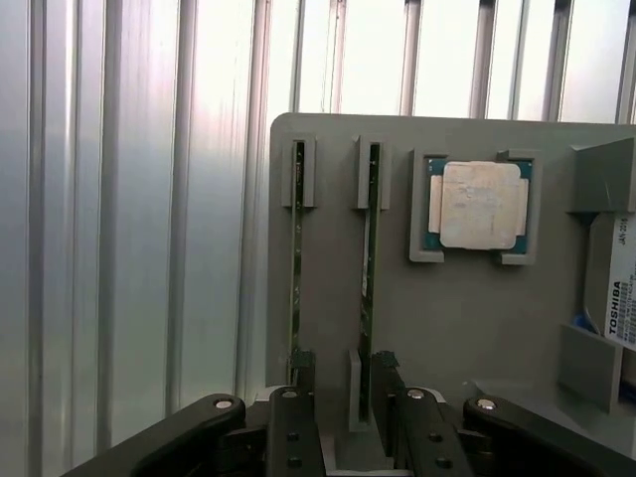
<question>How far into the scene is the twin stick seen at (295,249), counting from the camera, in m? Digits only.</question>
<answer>0.197</answer>
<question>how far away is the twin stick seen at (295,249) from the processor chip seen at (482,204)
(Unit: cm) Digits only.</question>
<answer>9.5</answer>
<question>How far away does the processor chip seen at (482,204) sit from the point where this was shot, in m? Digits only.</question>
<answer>0.193</answer>
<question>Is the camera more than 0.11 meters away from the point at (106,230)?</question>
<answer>Yes.</answer>
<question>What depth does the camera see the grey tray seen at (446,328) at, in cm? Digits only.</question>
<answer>21.1</answer>
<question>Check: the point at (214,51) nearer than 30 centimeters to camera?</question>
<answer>Yes.</answer>
